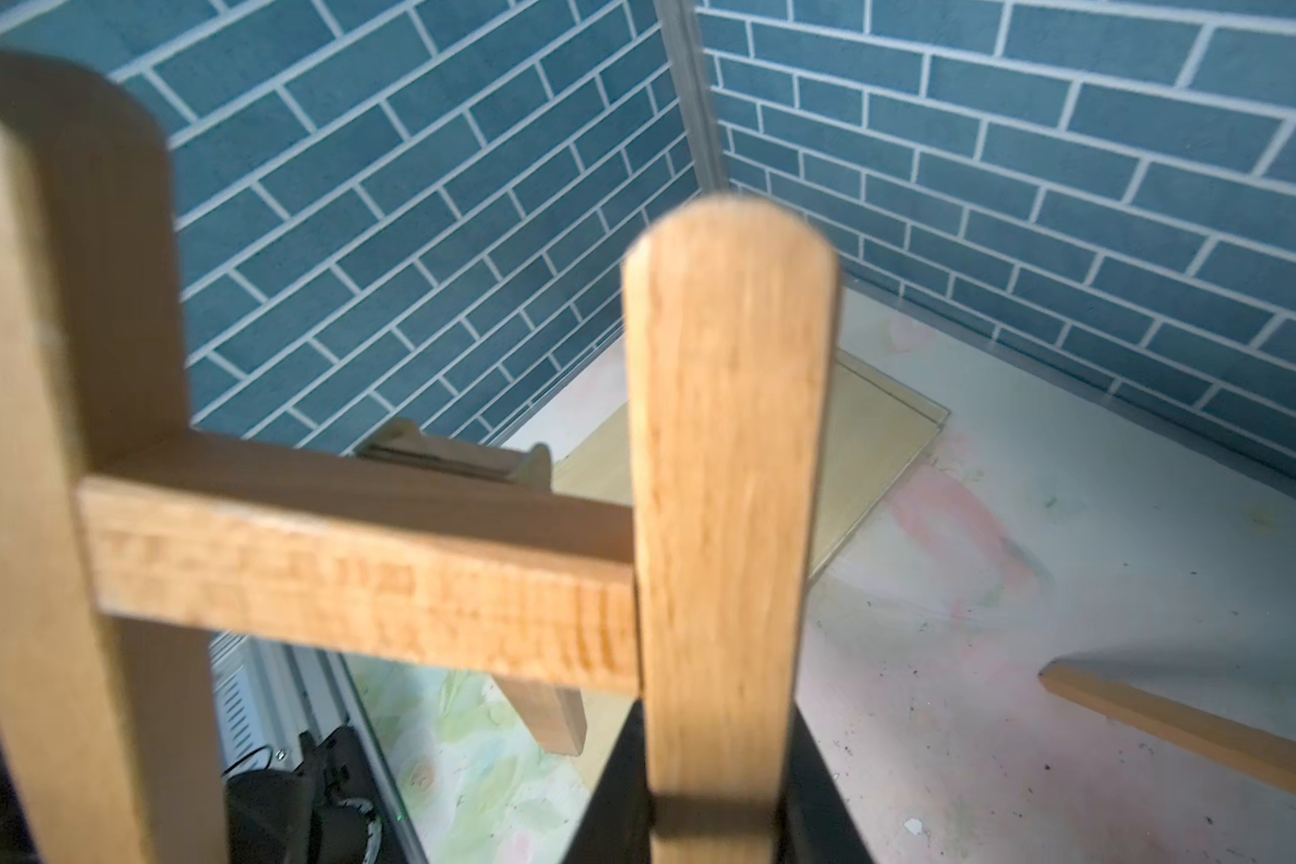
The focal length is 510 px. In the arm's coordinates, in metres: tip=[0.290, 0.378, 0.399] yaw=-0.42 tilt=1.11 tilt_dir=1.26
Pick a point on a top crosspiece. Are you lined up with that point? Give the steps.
Top crosspiece: at (363, 578)
Where the gripper would land, going straight down: (704, 718)
Offset right in the picture ≈ -0.036 m
Offset up in the picture ≈ 0.010 m
Picture right, in the arm's axes = (cos(yaw), sin(yaw)) = (cos(-0.42), sin(-0.42)) = (0.913, -0.408)
Picture up, in the arm's axes = (-sin(yaw), cos(yaw)) = (0.408, 0.913)
Move = offset right × picture right + offset up × picture up = -0.036 × (0.913, -0.408) + 0.010 × (0.408, 0.913) = (-0.029, 0.024) m
Goal = tip + move = (0.290, 0.378) + (-0.029, 0.024) = (0.261, 0.402) m
Distance to move = √((-0.029)² + 0.024²) = 0.038 m
Lined up (within 0.02 m)? 0.038 ≥ 0.02, so no
